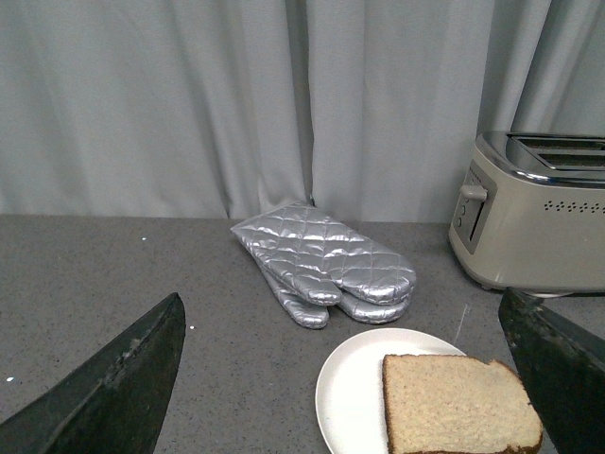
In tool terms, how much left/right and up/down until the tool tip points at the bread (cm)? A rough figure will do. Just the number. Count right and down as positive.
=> +13, +26
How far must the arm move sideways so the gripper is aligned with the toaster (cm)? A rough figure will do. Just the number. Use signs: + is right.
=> +27
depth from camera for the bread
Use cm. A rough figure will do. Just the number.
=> 37
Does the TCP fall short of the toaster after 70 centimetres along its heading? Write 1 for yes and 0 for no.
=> 0
